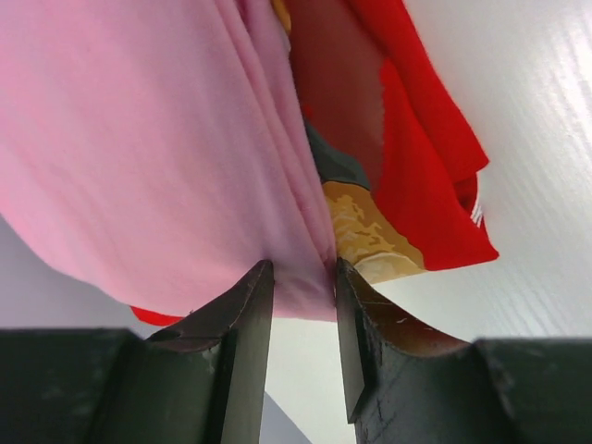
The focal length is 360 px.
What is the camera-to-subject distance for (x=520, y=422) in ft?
0.095

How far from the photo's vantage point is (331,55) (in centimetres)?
11.4

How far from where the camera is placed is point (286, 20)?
11.3 centimetres

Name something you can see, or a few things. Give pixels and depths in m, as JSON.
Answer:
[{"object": "pink shirt", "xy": [138, 139], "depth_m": 0.149}, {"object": "red shirt", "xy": [422, 186], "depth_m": 0.120}]

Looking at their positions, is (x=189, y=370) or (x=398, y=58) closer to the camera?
(x=189, y=370)

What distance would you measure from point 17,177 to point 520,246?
25.5 cm

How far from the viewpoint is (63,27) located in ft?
0.440

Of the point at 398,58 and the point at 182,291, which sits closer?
the point at 398,58

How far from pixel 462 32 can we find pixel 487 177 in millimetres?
49

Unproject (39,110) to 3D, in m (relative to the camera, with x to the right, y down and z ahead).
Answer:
(-0.123, -0.053, 0.167)

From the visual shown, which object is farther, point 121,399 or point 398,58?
point 398,58

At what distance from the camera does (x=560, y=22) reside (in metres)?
0.098

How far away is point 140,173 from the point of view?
0.160 meters

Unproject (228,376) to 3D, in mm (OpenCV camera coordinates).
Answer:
(-12, 26, 61)

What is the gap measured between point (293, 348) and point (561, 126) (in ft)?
0.655

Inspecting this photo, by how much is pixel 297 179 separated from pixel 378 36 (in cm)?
5.2

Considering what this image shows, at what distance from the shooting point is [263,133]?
0.399 ft

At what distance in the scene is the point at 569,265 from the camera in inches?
5.21
